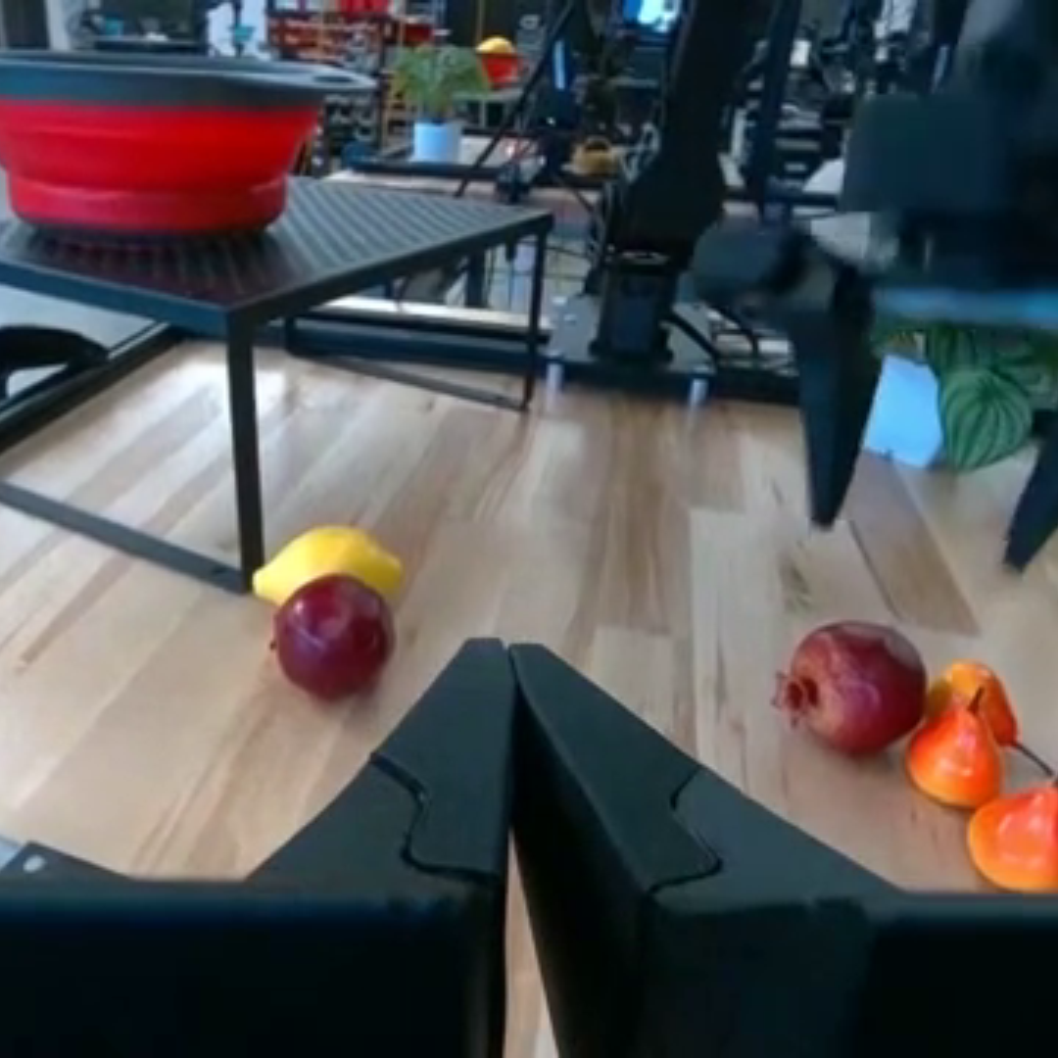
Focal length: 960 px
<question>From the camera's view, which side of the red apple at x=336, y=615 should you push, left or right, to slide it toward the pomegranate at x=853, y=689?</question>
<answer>Left</answer>
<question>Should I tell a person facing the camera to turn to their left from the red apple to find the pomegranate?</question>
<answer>Yes</answer>
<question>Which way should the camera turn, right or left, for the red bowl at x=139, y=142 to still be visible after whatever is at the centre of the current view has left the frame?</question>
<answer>Left</answer>
